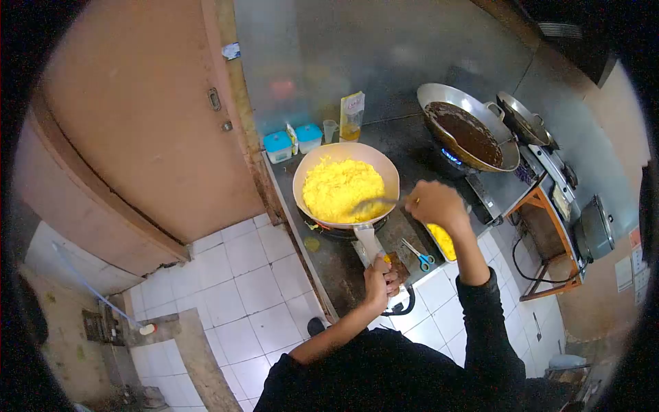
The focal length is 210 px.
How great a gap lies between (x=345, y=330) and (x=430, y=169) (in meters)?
0.806

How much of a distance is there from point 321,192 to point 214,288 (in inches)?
49.60

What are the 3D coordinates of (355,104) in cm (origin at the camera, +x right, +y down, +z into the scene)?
(8.7, -43.6, 76.7)

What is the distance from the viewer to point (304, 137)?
0.839 m

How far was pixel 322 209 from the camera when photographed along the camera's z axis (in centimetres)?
58.1

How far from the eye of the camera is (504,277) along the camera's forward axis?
1.412 metres

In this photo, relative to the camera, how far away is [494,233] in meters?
1.601

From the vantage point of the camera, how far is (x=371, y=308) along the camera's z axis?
37.4 cm

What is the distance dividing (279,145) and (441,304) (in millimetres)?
1516

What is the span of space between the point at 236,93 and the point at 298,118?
0.289m

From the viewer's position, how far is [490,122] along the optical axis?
0.788 meters

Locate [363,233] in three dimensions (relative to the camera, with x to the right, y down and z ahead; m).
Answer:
(0.072, 0.048, 0.501)

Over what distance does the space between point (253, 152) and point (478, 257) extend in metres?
0.898

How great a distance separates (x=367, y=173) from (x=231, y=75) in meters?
0.570

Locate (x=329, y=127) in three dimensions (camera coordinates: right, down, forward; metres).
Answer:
(-0.015, -0.361, 0.839)

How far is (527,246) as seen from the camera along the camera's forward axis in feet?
5.069

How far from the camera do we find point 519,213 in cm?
181.2

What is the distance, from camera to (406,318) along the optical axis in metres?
1.352
